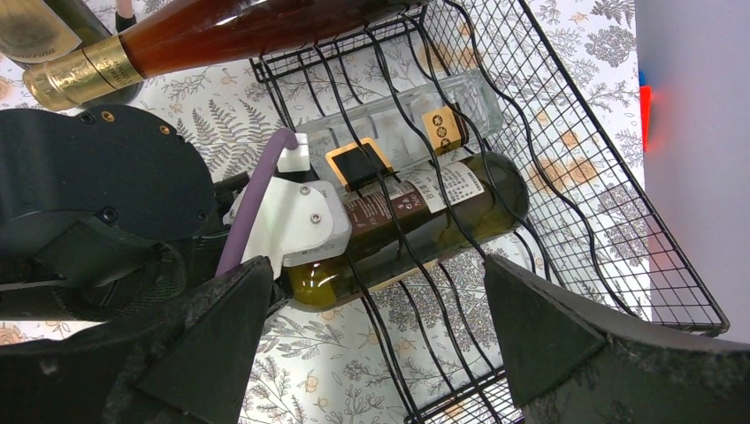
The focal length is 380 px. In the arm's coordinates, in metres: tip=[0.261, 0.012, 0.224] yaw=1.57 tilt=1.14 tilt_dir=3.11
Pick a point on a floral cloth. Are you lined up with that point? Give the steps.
Floral cloth: at (321, 382)
Going straight down, the gripper lands at: (366, 286)
Gap right in the picture ≈ -0.035 m
Gap up in the picture ≈ -0.075 m
Picture right, in the arm's axes = (cos(yaw), sin(yaw)) = (cos(1.57), sin(1.57)) = (0.001, 1.000)
Picture up, in the arm's axes = (-sin(yaw), cos(yaw)) = (-1.000, 0.001)
Move = gap right × picture right + gap up × picture up = -0.035 × (0.001, 1.000) + (-0.075) × (-1.000, 0.001) = (0.075, -0.035) m
Target = tip + move = (0.261, 0.012) + (0.075, -0.035) = (0.336, -0.023) m
Distance to move = √(0.075² + (-0.035)²) = 0.083 m
Lined up (within 0.02 m)? 0.083 ≥ 0.02, so no
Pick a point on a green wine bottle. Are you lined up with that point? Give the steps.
Green wine bottle: at (48, 26)
Going straight down, the gripper lands at: (366, 286)
Gap right in the picture ≈ -0.236 m
Gap up in the picture ≈ 0.187 m
Picture right, in the arm's axes = (cos(yaw), sin(yaw)) = (cos(1.57), sin(1.57)) = (0.001, 1.000)
Picture up, in the arm's axes = (-sin(yaw), cos(yaw)) = (-1.000, 0.001)
Move = gap right × picture right + gap up × picture up = -0.236 × (0.001, 1.000) + 0.187 × (-1.000, 0.001) = (-0.187, -0.236) m
Target = tip + move = (0.261, 0.012) + (-0.187, -0.236) = (0.074, -0.224) m
Distance to move = √((-0.187)² + (-0.236)²) = 0.301 m
Lined up (within 0.02 m)? 0.301 ≥ 0.02, so no
